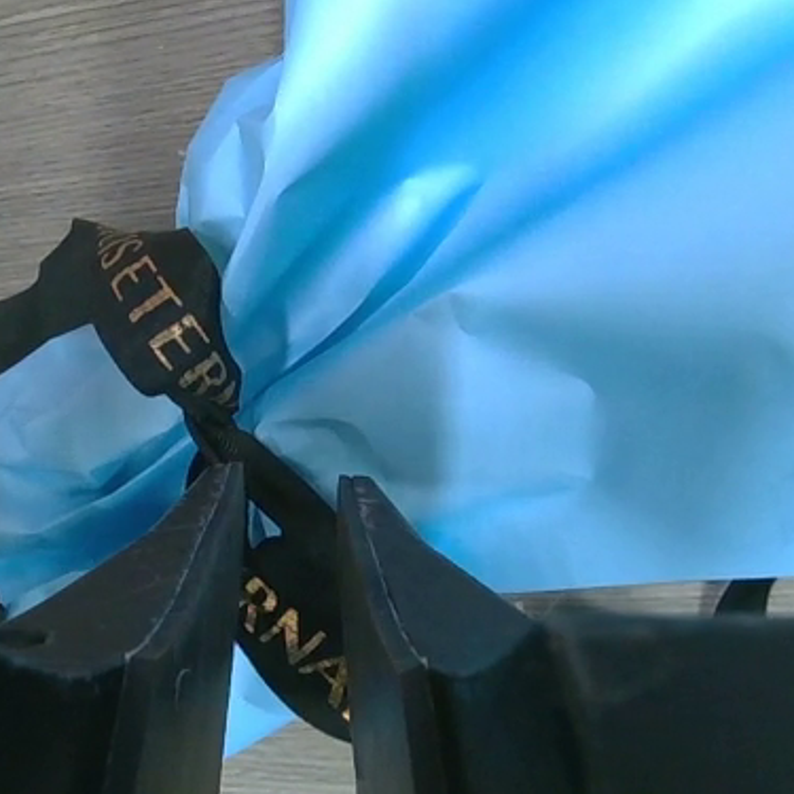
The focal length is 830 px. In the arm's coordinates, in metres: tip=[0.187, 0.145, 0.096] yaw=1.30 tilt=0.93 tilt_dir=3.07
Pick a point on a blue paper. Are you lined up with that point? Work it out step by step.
Blue paper: at (583, 217)
Where the gripper would land if lowered vertically: (300, 492)
Error right in the picture ≈ 0.051 m
Error up in the picture ≈ 0.047 m
Picture right, in the arm's axes = (cos(yaw), sin(yaw)) = (cos(1.30), sin(1.30)) = (0.267, 0.964)
Picture up, in the arm's axes = (-sin(yaw), cos(yaw)) = (-0.964, 0.267)
Move = error right × picture right + error up × picture up = 0.051 × (0.267, 0.964) + 0.047 × (-0.964, 0.267) = (-0.032, 0.062) m
Target = tip + move = (0.187, 0.145) + (-0.032, 0.062) = (0.155, 0.207) m
Distance to move = √((-0.032)² + 0.062²) = 0.070 m
Lined up (within 0.02 m)? 0.070 ≥ 0.02, so no
